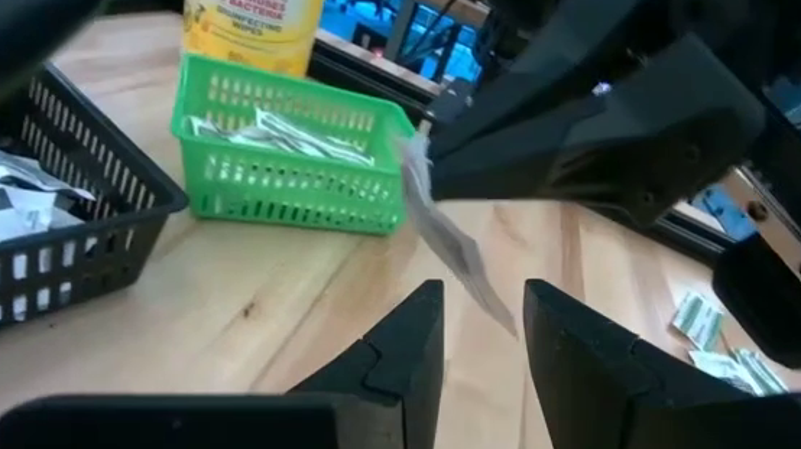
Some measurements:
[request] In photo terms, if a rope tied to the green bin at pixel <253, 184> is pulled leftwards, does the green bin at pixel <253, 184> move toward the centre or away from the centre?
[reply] away from the centre
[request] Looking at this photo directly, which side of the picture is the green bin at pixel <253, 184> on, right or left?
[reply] left
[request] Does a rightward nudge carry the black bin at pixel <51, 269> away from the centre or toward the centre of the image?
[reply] toward the centre
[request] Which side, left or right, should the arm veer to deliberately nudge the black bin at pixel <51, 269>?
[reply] left
